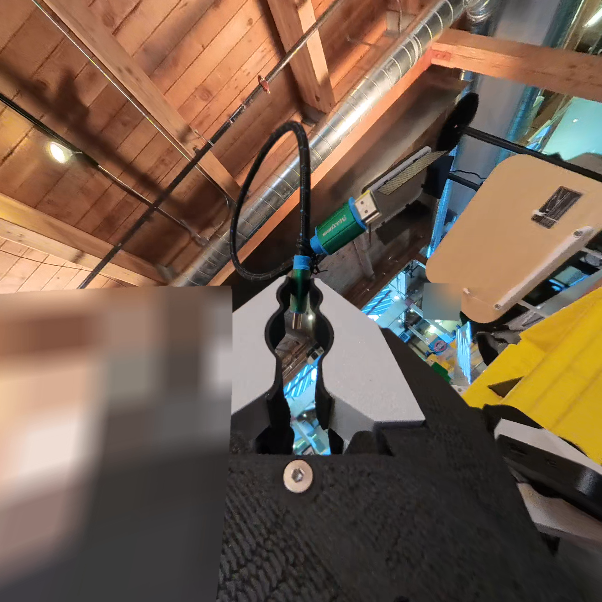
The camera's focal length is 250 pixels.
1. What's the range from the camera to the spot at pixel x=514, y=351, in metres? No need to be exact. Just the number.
0.51
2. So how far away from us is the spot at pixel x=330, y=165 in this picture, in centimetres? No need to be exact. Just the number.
271
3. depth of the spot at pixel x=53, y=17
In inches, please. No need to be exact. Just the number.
55
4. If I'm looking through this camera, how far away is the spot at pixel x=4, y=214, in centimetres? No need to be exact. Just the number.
161
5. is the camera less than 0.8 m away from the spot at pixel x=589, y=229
Yes
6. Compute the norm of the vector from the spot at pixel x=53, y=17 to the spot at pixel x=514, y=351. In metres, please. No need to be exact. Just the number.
2.62
